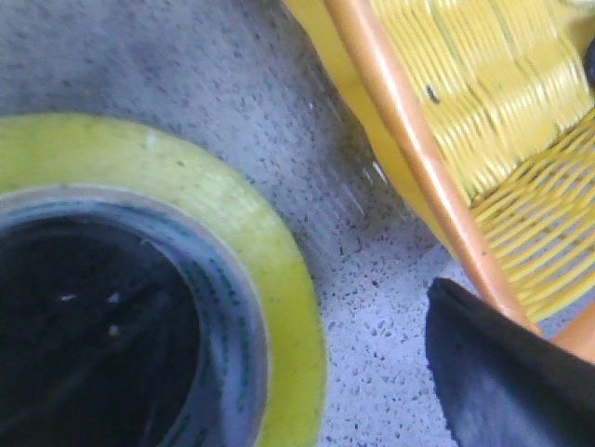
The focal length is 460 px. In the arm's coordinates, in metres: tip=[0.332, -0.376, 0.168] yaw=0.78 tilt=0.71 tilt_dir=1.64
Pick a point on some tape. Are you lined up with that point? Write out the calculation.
Tape: at (71, 153)
Where the gripper would land, going straight down: (296, 335)
Offset right in the picture ≈ -0.055 m
Offset up in the picture ≈ 0.038 m
Picture right, in the arm's axes = (cos(yaw), sin(yaw)) = (cos(0.78), sin(0.78)) = (0.711, 0.703)
Picture up, in the arm's axes = (-sin(yaw), cos(yaw)) = (-0.703, 0.711)
Move = offset right * picture right + offset up * picture up = -0.055 * (0.711, 0.703) + 0.038 * (-0.703, 0.711) = (-0.066, -0.012) m
Goal = tip + move = (0.332, -0.376) + (-0.066, -0.012) = (0.266, -0.388) m
Length of the move = sqrt((-0.066)^2 + (-0.012)^2) = 0.067 m
Lined up (within 0.02 m)? 0.067 >= 0.02, so no
